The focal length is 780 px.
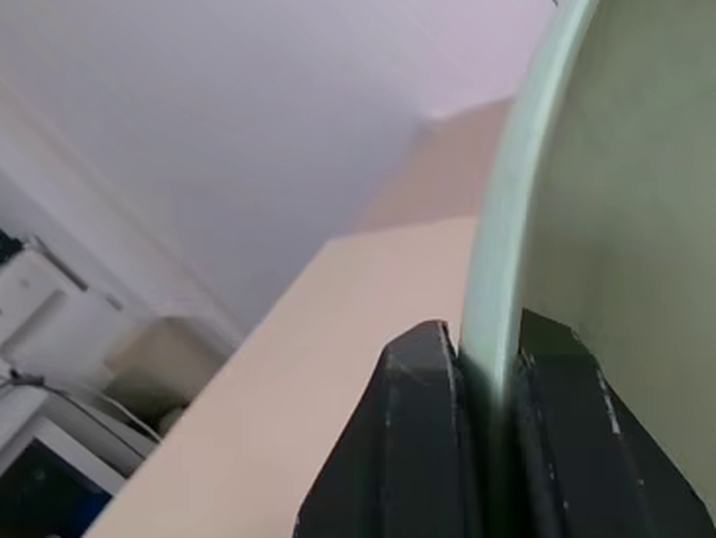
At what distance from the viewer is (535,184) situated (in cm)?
7.6

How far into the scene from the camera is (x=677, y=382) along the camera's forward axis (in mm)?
124

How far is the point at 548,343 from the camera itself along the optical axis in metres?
0.076

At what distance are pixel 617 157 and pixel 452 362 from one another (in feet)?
0.187

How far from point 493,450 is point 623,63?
0.072 metres

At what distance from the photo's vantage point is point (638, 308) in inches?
4.69

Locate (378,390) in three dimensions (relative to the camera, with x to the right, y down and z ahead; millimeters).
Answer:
(2, 12, 73)

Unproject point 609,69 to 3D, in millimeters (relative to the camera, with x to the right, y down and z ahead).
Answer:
(38, -30, 115)

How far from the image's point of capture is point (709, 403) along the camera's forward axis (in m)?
0.129

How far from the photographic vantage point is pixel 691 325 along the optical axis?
0.128 m

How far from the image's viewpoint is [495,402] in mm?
74

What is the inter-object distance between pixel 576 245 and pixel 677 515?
54 millimetres

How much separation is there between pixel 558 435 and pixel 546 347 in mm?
11

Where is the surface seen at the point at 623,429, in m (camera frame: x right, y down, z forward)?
(0.024, 0.014, 0.067)

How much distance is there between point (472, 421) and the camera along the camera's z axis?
0.077 metres

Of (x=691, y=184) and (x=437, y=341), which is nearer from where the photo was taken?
(x=437, y=341)

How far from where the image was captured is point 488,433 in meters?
0.074

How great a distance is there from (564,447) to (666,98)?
0.267ft
